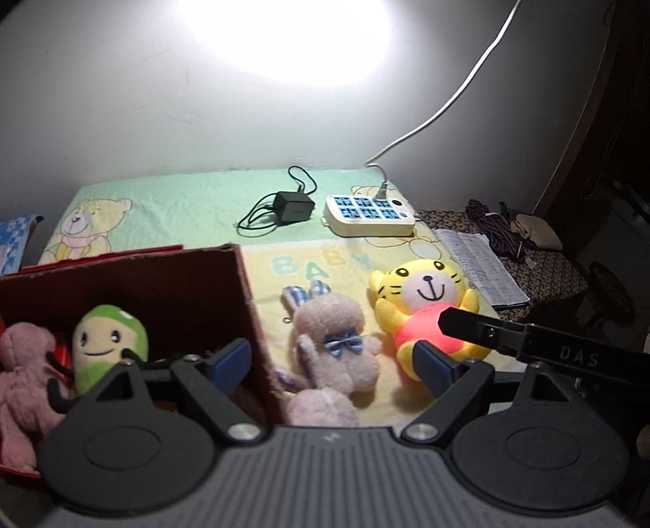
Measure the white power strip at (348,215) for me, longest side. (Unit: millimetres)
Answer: 173 mm
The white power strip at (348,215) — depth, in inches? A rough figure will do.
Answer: 21 in
